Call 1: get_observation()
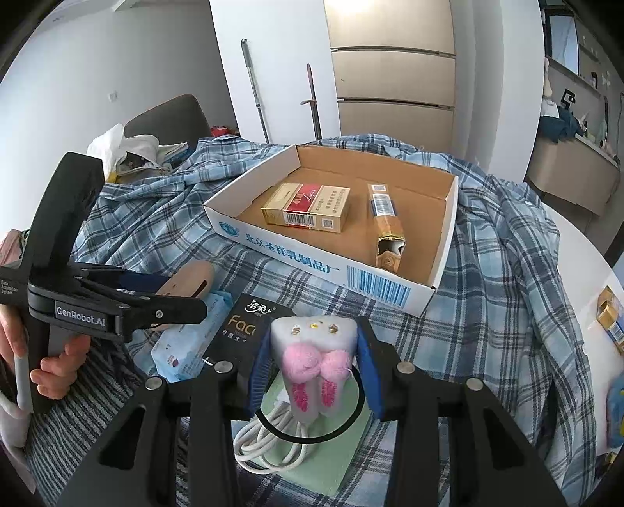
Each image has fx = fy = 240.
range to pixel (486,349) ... 5 inches
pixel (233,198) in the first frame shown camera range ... 11 inches
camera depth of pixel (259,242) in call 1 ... 9 inches
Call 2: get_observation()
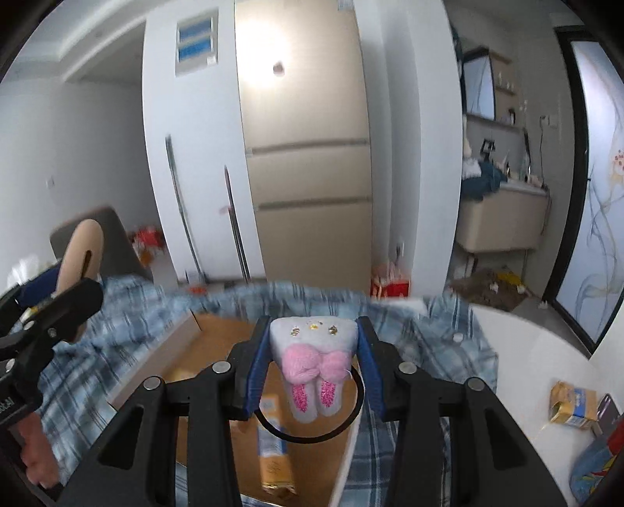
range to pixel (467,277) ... 64 inches
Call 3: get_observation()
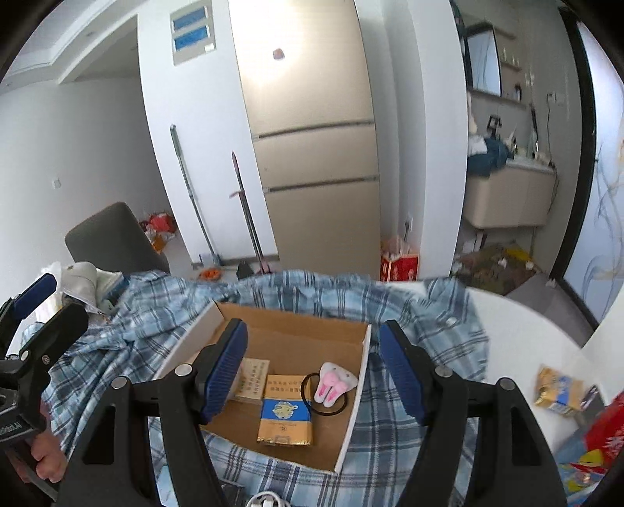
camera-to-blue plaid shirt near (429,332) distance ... 10 inches
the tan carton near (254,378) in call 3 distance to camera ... 10 inches
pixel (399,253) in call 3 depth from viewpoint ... 54 inches
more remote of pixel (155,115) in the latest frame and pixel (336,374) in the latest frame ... pixel (155,115) in the latest frame
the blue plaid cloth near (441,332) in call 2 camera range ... 10 inches
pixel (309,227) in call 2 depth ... 41 inches
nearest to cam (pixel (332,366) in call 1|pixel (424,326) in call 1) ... pixel (332,366) in call 1
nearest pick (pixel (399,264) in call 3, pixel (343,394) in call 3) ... pixel (343,394) in call 3
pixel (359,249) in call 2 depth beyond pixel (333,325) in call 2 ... 39 inches
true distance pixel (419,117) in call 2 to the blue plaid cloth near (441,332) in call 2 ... 41 inches
